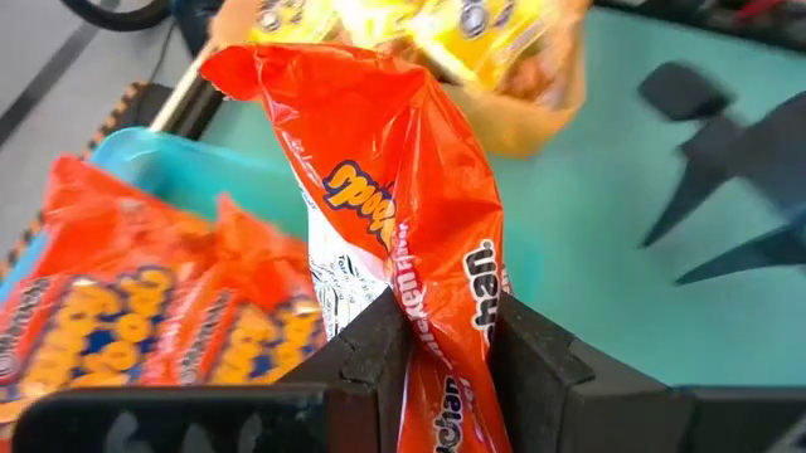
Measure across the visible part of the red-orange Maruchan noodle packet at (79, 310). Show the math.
Real size ≈ 6.2 cm
Edges: (21, 281), (152, 346)
Size in the image = sqrt((152 - 21)^2 + (346 - 281)^2) = 146 px
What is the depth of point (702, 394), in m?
0.04
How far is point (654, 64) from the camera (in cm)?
37.7
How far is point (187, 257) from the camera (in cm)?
21.0
